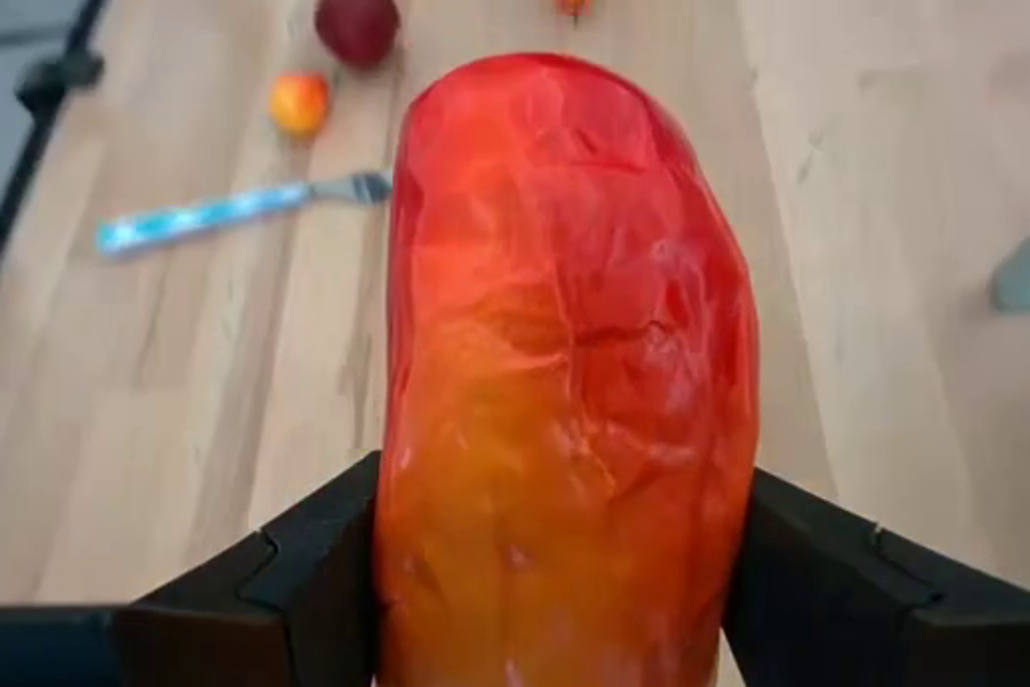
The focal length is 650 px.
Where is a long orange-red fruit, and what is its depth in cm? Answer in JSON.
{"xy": [574, 433], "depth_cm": 7.8}
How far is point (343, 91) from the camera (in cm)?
38.4
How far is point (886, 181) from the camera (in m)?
0.29
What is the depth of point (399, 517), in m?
0.08
